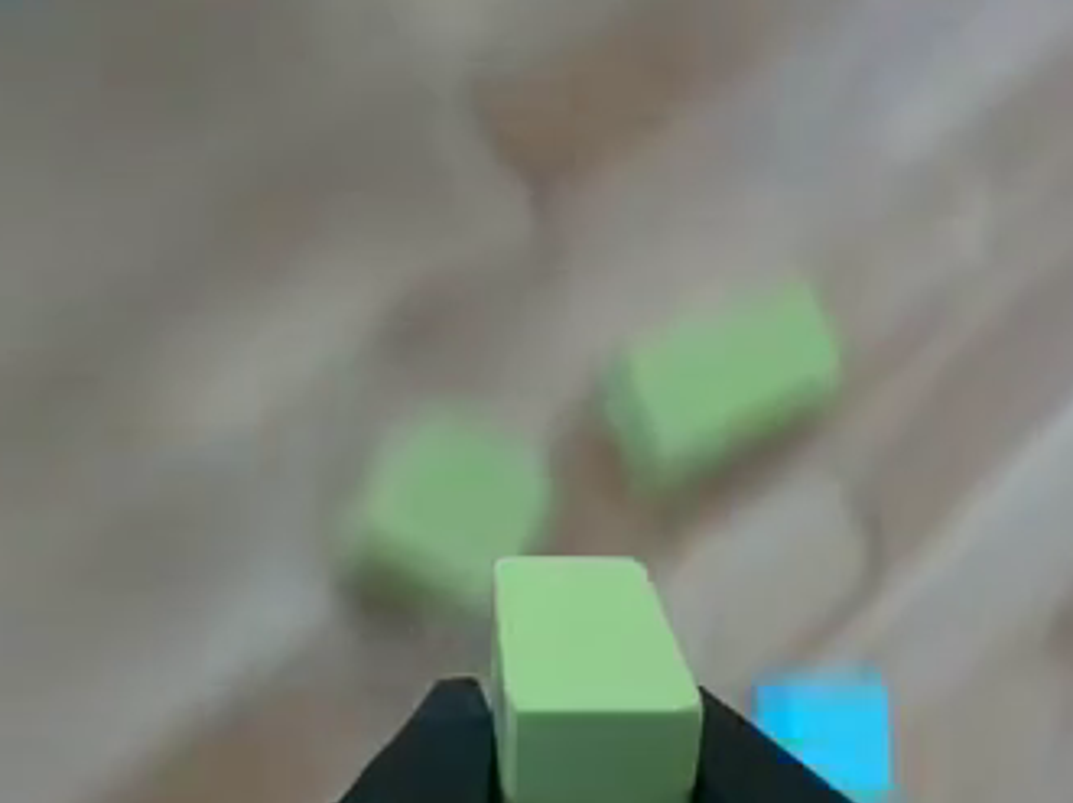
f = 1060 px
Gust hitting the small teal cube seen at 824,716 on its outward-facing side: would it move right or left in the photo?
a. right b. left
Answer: b.
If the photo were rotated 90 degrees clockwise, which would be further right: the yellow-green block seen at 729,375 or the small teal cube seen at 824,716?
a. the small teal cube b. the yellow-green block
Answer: b.
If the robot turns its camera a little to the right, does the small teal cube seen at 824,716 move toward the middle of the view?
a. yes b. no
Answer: a.
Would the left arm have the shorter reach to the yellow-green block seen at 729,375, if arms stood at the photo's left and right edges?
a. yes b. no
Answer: b.
